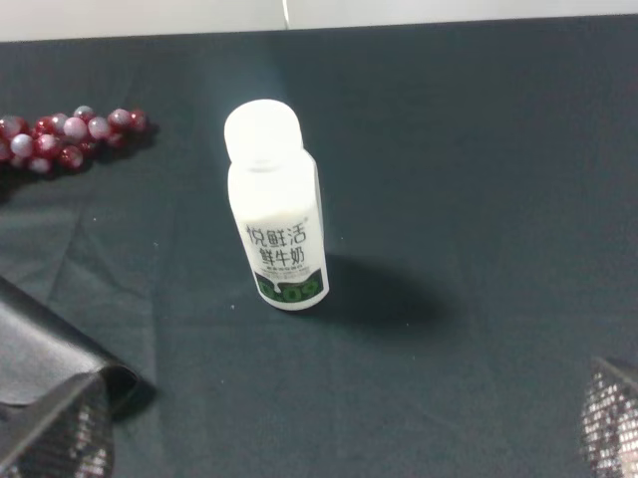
> I'm trying to figure out which is smaller in real life, the rounded white cap at pixel x=262, y=131 or the bottle at pixel x=273, y=179. Which is it?
the rounded white cap
> Express, in the camera's frame, the shift needed to bring the rounded white cap at pixel x=262, y=131 to the location of the bottle at pixel x=273, y=179: left/right, up/down, forward/back.
right by 0.006 meters, down by 0.026 meters and forward by 0.005 meters
